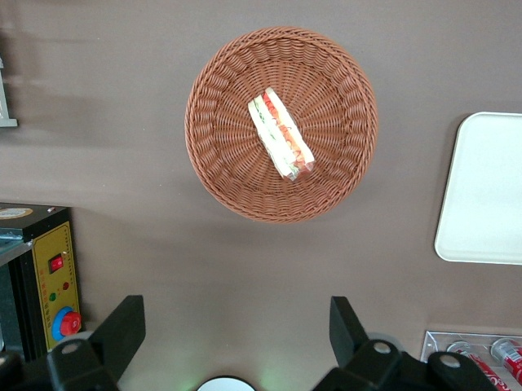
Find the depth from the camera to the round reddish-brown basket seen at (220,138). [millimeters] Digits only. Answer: 526
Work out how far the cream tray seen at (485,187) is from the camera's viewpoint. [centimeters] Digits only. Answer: 54.5
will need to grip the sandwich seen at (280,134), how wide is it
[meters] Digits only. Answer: 0.053
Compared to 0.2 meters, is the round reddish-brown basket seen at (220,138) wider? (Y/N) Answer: Y.
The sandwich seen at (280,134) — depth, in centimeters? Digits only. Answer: 44.3
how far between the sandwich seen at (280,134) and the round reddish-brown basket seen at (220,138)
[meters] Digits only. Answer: 0.126
